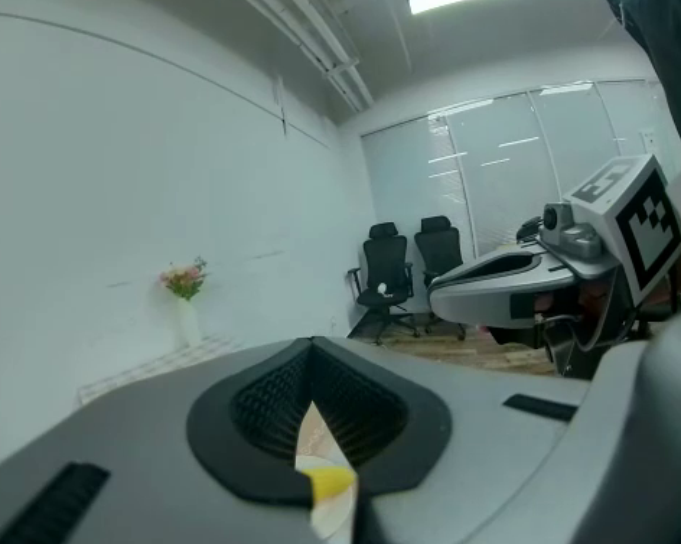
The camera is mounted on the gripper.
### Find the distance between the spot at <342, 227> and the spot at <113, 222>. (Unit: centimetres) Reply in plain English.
Straight-line distance, the spot at <342, 227> to the spot at <113, 222>: 196.9 centimetres.

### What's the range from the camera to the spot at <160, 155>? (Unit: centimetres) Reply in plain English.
The camera is separated from the spot at <160, 155> by 62.7 centimetres.

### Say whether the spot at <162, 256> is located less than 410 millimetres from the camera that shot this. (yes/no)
no

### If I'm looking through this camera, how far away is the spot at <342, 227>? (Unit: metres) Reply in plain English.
The distance from the camera to the spot at <342, 227> is 2.260 metres.

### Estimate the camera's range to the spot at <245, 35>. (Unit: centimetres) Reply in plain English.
The distance from the camera to the spot at <245, 35> is 97.7 centimetres.

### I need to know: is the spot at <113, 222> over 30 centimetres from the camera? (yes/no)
yes

